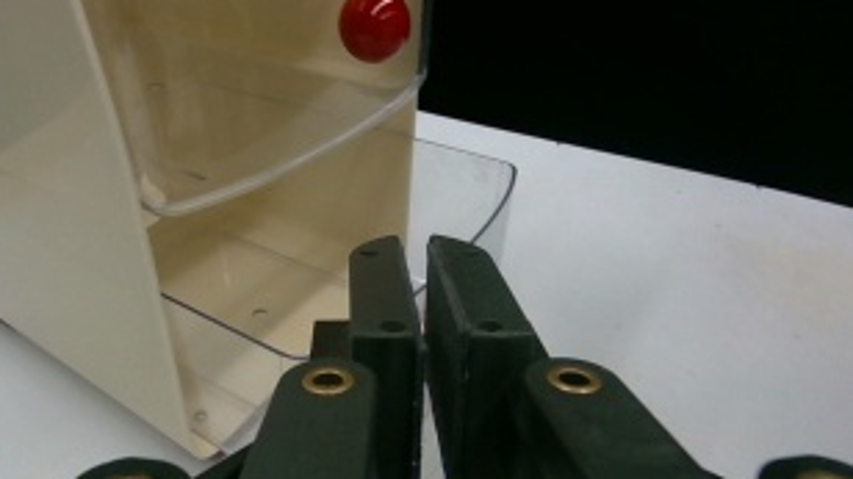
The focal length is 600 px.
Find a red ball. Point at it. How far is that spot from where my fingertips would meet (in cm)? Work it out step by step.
Where the fingertips would meet: pixel (424, 323), depth ≈ 11.2 cm
Red ball: pixel (378, 15), depth ≈ 13.8 cm
Ahead = object depth - fingertip depth = 13.8 - 11.2 = 2.6 cm
Right of the fingertips ≈ -0.8 cm
Down from the fingertips ≈ -7.1 cm
Distance = sqrt(ahead^2 + right^2 + down^2) = sqrt(2.6^2 + (-0.8)^2 + (-7.1)^2) = 7.6 cm
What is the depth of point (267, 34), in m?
0.231
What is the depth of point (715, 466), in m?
0.209
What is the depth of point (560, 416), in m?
0.066
